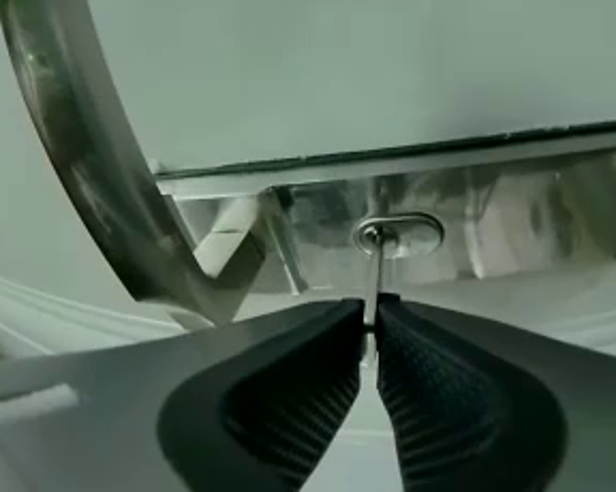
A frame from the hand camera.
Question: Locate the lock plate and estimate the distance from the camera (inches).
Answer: (557, 193), 4.2 in

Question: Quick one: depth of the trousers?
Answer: This photo doesn't show any trousers.

